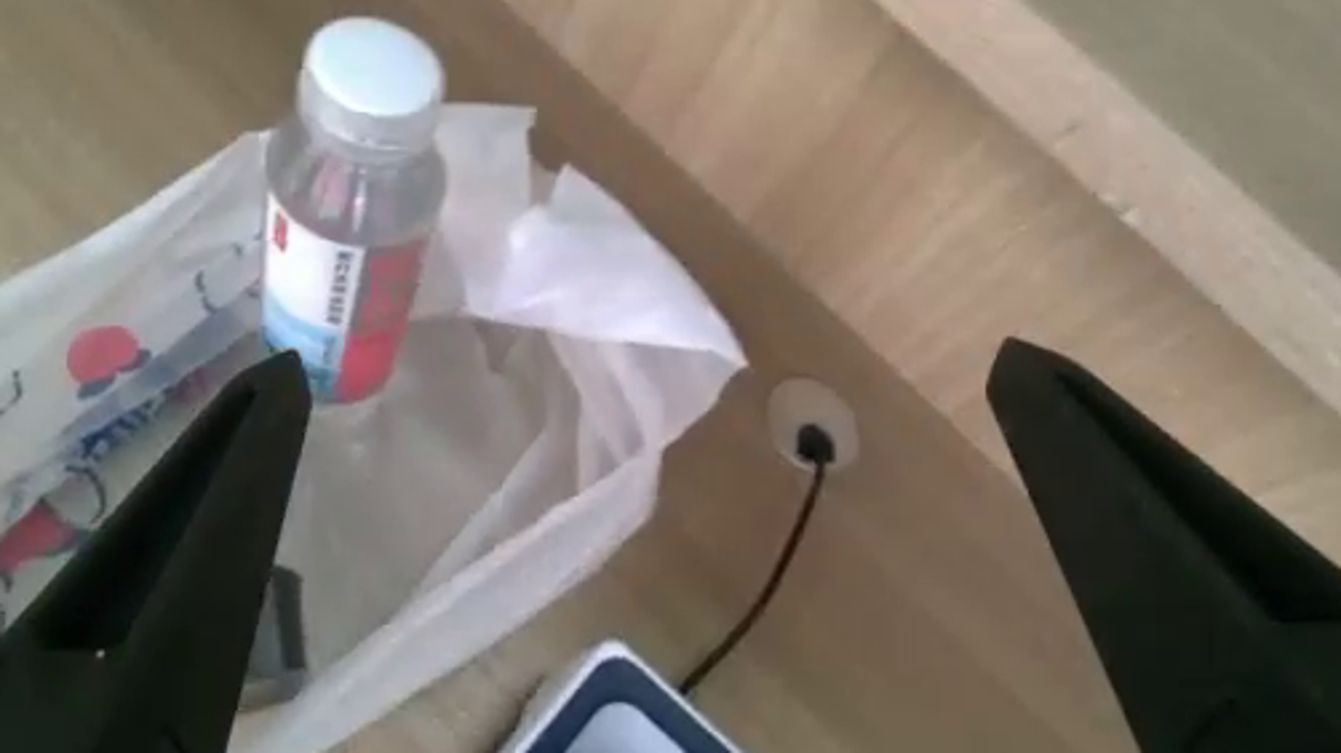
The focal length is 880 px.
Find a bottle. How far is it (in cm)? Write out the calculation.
Location: (351, 158)
Edges: (268, 207), (437, 214)
Span in pixels = sqrt((437 - 268)^2 + (214 - 207)^2) = 169 px
True span ≈ 5.4 cm
Depth = focal length * true span / span in pixels = 880 * 5.4 / 169 = 28.1 cm
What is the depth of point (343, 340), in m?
0.34
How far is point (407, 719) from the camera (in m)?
0.36
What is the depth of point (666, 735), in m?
0.33
